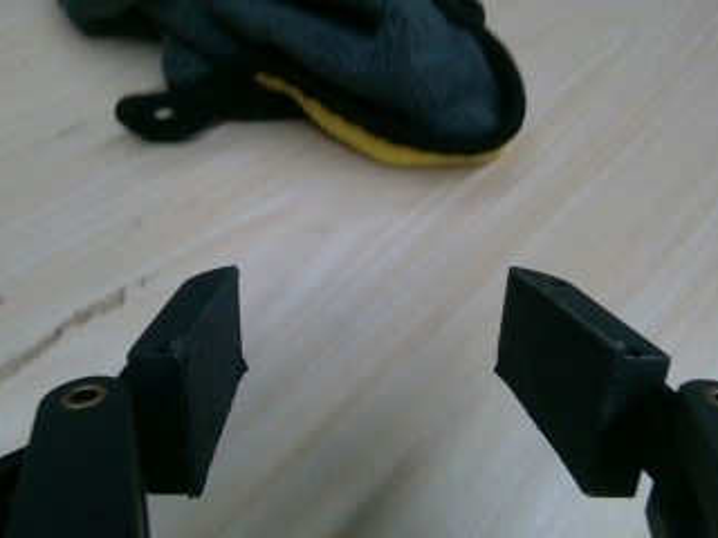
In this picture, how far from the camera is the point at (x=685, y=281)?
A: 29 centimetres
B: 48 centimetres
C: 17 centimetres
C
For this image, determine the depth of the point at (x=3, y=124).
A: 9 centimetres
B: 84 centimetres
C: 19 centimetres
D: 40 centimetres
C
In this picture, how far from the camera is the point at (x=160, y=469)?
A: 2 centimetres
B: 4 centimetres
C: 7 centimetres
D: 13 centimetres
C
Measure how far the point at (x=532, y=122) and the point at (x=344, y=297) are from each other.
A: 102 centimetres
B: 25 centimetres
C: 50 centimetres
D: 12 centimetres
D
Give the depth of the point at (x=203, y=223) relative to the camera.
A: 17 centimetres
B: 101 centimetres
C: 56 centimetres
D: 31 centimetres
A
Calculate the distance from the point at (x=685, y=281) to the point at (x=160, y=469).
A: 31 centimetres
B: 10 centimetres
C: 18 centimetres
C
